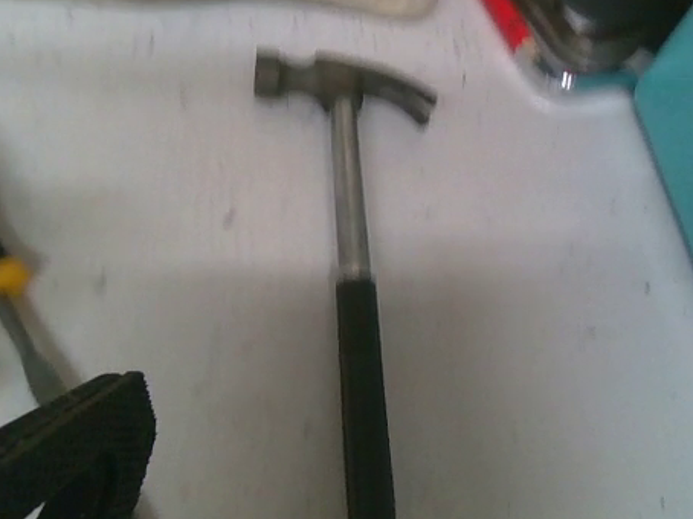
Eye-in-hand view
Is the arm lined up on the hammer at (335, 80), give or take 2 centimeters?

No.

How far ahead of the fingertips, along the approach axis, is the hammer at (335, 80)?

That'd be 133 millimeters.

